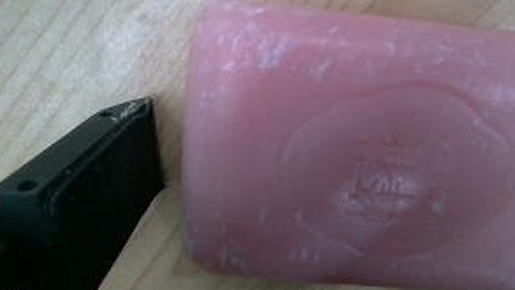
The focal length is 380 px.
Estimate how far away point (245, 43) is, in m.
0.056
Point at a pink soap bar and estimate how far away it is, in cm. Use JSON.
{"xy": [392, 136], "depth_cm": 5.9}
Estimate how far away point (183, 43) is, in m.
0.089
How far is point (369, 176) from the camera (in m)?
0.060
